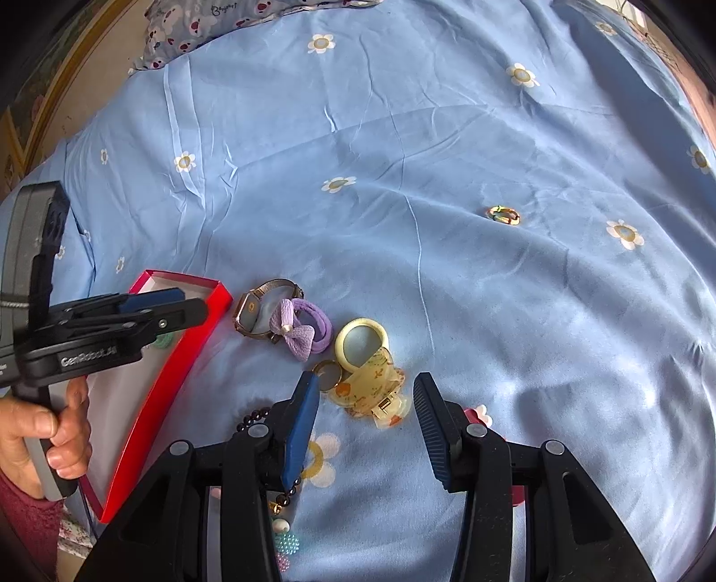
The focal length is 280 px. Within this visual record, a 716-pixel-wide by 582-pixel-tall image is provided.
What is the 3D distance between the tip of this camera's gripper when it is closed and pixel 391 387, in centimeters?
1.7

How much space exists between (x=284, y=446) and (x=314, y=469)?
0.09 m

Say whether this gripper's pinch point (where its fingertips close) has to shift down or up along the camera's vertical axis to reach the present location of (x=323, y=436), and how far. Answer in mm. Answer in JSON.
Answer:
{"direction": "down", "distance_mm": 41}

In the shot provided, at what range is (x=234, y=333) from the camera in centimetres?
23.1

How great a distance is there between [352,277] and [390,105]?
0.30 m

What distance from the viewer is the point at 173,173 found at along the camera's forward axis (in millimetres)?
389

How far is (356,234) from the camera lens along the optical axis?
0.25 m

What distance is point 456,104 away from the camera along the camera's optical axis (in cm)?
29.6

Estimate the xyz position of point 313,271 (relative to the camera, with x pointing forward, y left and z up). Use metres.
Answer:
(0.233, 0.043, 0.030)

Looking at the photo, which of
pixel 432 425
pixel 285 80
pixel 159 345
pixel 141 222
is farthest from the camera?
pixel 141 222

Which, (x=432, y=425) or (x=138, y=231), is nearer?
(x=432, y=425)

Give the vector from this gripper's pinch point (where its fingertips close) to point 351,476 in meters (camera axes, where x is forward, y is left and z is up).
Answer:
(0.001, 0.007, -0.055)

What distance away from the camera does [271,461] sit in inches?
2.48

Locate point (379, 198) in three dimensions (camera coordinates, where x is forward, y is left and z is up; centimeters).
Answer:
(27.0, -1.6, 11.3)

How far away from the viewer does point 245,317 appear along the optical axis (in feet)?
0.73

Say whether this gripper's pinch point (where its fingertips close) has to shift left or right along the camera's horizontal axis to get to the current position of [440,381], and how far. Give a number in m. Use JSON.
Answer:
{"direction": "right", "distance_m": 0.043}

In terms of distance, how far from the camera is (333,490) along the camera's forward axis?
12.6cm

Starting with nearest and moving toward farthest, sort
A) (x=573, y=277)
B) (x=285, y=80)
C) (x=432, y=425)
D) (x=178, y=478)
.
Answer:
(x=178, y=478) < (x=432, y=425) < (x=573, y=277) < (x=285, y=80)

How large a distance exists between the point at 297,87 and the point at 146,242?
0.45 metres

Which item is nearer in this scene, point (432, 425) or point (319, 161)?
point (432, 425)

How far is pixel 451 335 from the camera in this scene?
0.541 feet

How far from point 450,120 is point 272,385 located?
37.9 cm

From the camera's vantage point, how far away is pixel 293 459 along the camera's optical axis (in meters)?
0.07

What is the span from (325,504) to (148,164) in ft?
2.10

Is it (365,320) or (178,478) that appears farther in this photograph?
(365,320)

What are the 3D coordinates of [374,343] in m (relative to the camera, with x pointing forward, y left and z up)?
(0.178, -0.007, -0.023)

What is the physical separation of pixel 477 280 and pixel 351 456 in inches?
5.38
